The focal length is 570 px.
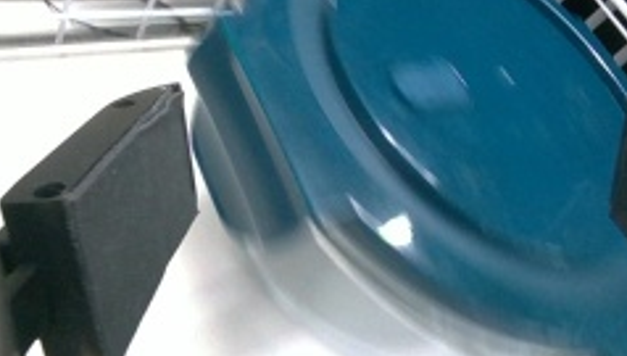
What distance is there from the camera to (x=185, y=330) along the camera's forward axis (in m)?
0.349

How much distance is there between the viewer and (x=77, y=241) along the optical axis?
0.075 m

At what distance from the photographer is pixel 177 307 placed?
0.355 meters

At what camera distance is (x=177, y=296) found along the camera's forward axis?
0.358m

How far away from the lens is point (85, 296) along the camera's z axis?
0.258ft

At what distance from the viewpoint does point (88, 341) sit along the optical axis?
82mm

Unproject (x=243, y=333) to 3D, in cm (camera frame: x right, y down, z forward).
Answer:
(-4.1, 9.4, 36.2)

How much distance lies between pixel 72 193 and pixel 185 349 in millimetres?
290

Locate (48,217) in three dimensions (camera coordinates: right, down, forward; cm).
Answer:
(-3.2, 0.5, 7.4)

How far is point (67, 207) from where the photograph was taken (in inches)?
2.87

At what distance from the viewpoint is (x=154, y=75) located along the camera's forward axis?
0.461 meters

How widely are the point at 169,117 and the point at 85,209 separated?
0.094 ft

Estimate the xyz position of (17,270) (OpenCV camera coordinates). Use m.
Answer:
(-0.037, 0.011, 0.076)

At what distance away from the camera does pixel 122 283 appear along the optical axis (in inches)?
3.42
